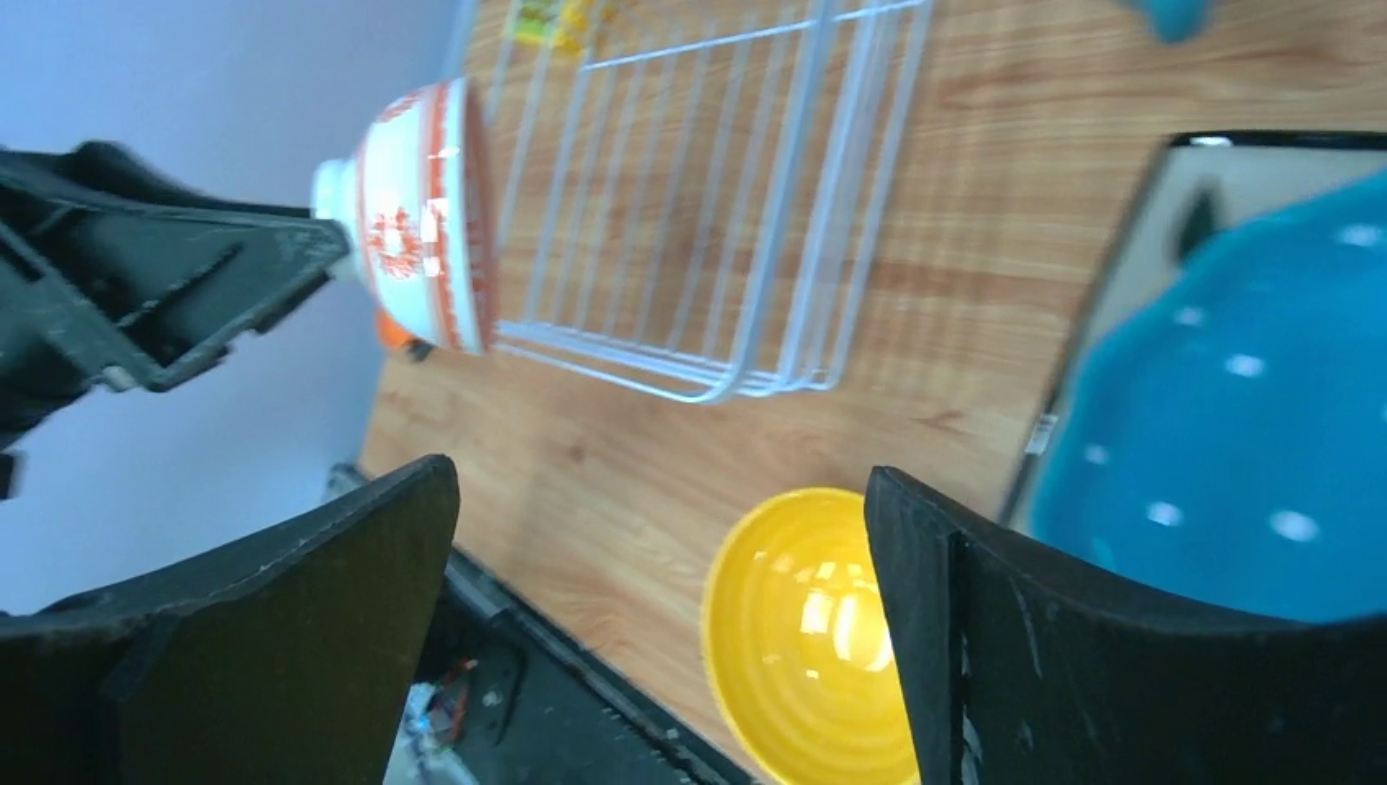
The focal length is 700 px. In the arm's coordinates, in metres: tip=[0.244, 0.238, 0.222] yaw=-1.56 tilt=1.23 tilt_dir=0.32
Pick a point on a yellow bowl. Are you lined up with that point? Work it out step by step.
Yellow bowl: pixel (797, 641)
Going straight down, the gripper lands at: (998, 514)
Offset right in the image ~ -0.091 m
Offset up in the image ~ -0.056 m
Image right, in the arm's axes = (cos(yaw), sin(yaw)) = (cos(-1.56), sin(-1.56)) = (0.011, -1.000)
Image up, in the arm's axes = (-sin(yaw), cos(yaw)) = (1.000, 0.011)
Move = offset right * image right + offset up * image up = -0.091 * (0.011, -1.000) + (-0.056) * (1.000, 0.011) = (-0.057, 0.090) m
Goal = tip + move = (0.244, 0.238) + (-0.057, 0.090) = (0.187, 0.328) m
Distance to move = sqrt((-0.057)**2 + 0.090**2) = 0.107 m
Lined up (within 0.02 m)? 0.107 >= 0.02, so no
